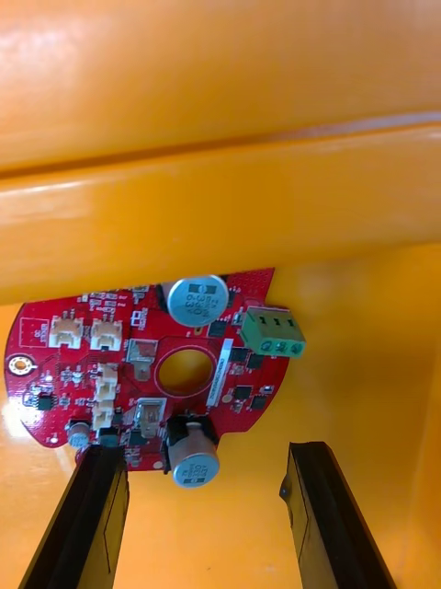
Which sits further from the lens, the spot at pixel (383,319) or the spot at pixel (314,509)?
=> I think the spot at pixel (383,319).
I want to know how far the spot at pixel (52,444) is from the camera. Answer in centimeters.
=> 11.8 cm, roughly.
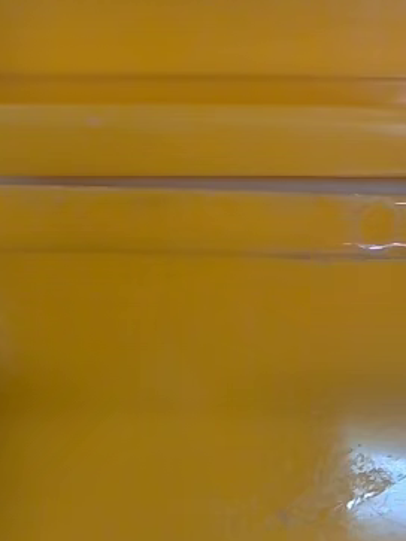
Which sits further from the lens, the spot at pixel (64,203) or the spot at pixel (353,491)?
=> I think the spot at pixel (353,491).
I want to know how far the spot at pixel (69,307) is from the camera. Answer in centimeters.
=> 20.6 cm, roughly.
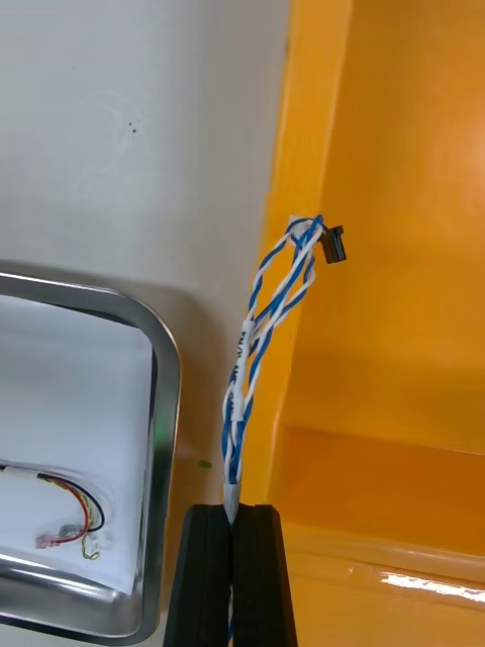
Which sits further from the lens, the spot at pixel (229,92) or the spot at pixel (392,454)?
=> I think the spot at pixel (392,454).
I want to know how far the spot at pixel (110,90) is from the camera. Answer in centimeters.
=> 18.0 cm, roughly.
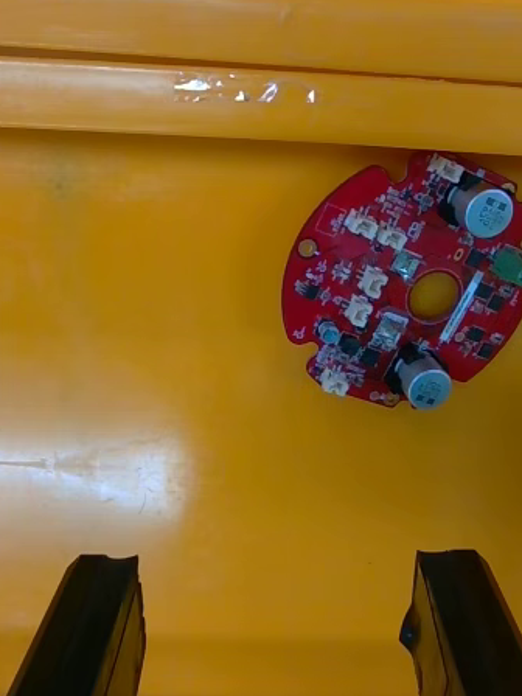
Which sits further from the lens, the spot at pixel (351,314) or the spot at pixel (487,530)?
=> I think the spot at pixel (487,530).
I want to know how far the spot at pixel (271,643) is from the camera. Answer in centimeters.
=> 29.2 cm, roughly.
